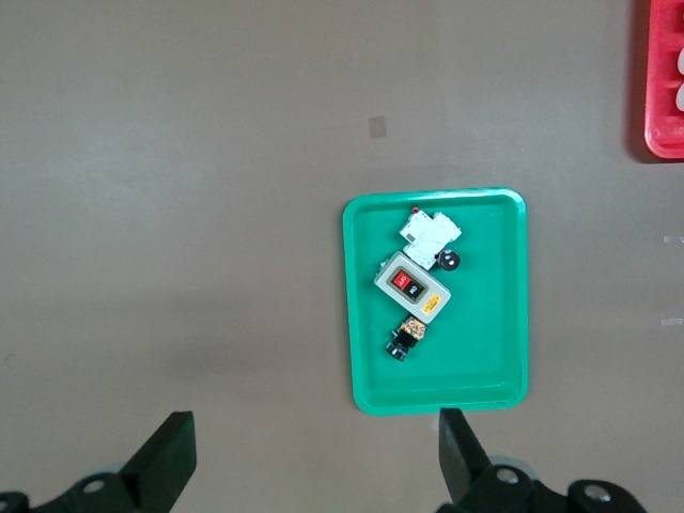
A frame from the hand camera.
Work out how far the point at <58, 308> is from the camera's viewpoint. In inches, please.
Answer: Depth: 25.4 in.
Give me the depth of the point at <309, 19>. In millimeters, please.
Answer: Maybe 591 mm.
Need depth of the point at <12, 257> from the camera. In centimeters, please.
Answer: About 63.7 cm from the camera.
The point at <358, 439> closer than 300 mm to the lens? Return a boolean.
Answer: False
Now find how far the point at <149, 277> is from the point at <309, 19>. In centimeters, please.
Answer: Straight line: 45.1 cm.
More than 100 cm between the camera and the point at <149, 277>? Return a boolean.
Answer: False
